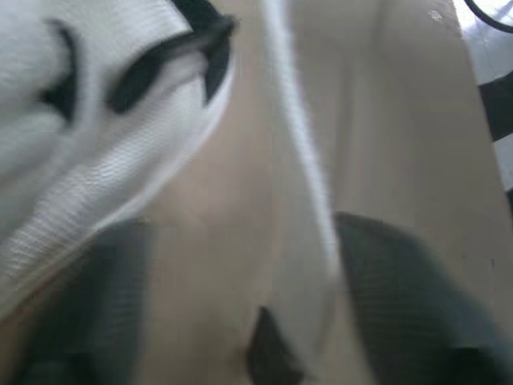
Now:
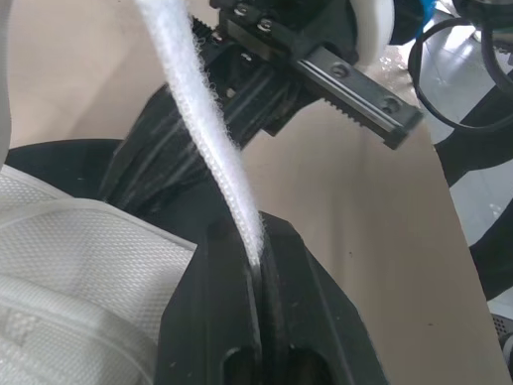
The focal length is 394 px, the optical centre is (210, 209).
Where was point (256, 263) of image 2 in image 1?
moved
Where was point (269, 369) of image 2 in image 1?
on the gripper
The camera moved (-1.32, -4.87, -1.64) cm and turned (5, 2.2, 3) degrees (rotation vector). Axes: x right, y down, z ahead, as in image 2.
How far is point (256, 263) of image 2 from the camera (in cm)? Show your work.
Match in image 1: it moved, so can't triangulate
Depth ≈ 7.2 cm
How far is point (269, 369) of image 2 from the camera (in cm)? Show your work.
Match in image 1: it moves with the camera, so can't triangulate
Depth ≈ 6.2 cm
